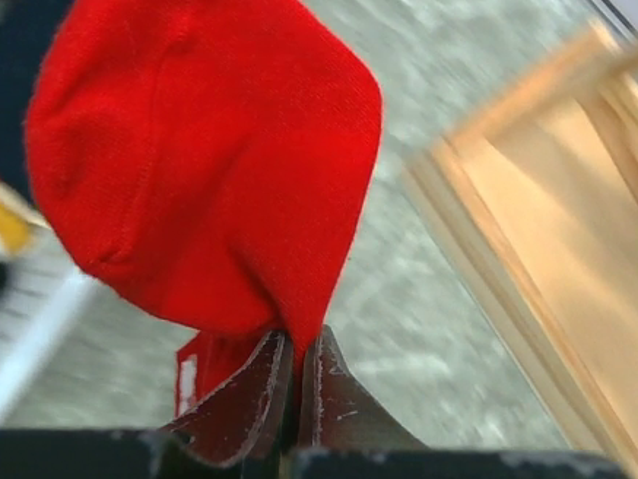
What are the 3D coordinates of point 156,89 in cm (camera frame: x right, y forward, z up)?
(-3.1, 11.3, 2.9)

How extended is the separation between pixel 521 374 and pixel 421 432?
107 millimetres

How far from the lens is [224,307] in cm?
12.9

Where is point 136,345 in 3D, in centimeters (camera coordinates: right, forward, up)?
(-10.6, 33.1, -6.2)

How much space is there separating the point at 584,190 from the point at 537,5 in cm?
18.0

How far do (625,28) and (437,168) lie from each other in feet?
1.24

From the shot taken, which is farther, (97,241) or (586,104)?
(586,104)

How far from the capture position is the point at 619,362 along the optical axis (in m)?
0.50

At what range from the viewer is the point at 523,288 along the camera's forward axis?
1.315 ft

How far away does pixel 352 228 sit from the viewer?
13.2 cm

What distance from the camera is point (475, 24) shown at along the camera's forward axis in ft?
1.63

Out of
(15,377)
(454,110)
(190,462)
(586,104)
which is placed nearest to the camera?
(190,462)

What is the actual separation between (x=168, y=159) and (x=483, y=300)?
36.3 cm

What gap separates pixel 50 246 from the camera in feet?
0.87

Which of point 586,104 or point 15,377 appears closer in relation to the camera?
point 15,377

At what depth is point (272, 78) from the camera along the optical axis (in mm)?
121

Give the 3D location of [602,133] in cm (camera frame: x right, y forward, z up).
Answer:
(26.6, 53.4, 9.9)

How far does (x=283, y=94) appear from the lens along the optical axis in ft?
0.40

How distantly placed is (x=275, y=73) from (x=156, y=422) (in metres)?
0.27

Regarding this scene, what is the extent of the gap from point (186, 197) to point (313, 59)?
1.55 inches

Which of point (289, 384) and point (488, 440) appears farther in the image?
point (488, 440)

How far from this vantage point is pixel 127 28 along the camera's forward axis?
108 millimetres

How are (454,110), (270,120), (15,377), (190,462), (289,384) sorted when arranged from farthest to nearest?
(454,110)
(15,377)
(270,120)
(289,384)
(190,462)
